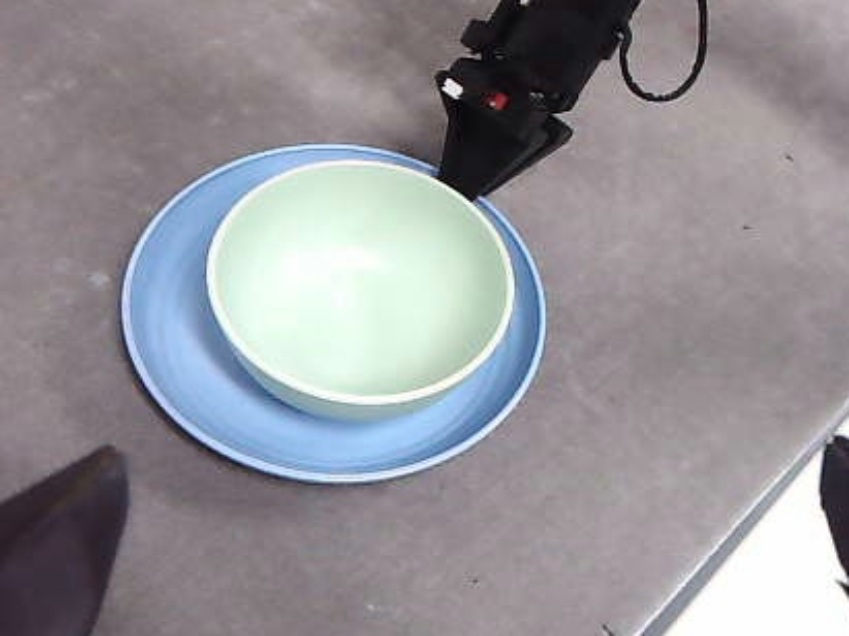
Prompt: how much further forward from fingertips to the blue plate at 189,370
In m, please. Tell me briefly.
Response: About 0.276 m along the axis.

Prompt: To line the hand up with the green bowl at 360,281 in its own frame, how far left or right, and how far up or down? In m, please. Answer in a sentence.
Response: It's 0.061 m left and 0.115 m down in the gripper's frame.

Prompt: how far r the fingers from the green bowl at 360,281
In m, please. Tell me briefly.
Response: 0.360 m away.

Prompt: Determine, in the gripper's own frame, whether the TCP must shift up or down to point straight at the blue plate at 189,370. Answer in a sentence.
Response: Shift down.

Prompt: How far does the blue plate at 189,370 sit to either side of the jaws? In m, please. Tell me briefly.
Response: 0.133 m left, approximately.

